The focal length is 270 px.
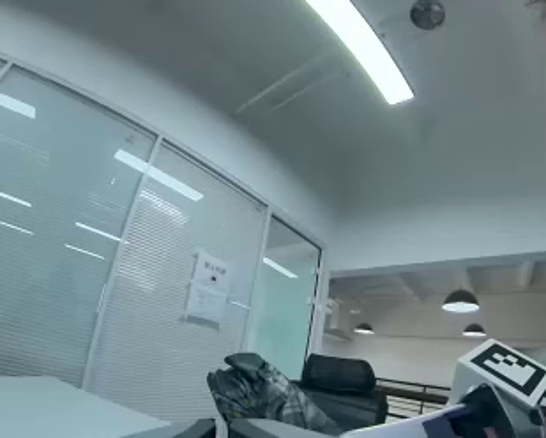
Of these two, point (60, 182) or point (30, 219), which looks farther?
point (60, 182)

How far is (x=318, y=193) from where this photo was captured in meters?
3.116

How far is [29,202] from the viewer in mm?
1015

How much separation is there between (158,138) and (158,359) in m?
1.419

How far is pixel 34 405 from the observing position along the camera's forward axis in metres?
0.489

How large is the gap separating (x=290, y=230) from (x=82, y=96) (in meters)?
2.015

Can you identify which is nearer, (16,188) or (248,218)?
(16,188)

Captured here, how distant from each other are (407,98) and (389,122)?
3.924ft

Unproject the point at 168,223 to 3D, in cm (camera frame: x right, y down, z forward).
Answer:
(-64.7, 1.0, 160.8)

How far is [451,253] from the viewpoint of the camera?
2257mm

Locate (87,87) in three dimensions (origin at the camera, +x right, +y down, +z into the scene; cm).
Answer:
(-107.3, -88.0, 139.8)

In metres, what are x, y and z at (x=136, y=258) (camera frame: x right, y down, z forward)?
(-0.772, 0.203, 1.389)

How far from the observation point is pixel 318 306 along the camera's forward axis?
8.941ft

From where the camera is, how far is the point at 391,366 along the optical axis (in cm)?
399.9

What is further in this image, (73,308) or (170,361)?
(170,361)

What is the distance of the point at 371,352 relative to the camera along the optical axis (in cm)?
426.2

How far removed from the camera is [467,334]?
368.3 centimetres

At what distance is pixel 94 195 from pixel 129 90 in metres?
0.800

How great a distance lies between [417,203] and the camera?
269.9 cm

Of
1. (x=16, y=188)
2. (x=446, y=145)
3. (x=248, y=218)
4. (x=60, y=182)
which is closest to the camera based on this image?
(x=16, y=188)

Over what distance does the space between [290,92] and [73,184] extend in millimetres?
2128

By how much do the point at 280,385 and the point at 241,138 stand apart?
2.328 metres

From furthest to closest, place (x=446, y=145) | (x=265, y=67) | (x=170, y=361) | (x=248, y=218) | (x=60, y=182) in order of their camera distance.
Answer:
(x=446, y=145) → (x=265, y=67) → (x=248, y=218) → (x=170, y=361) → (x=60, y=182)
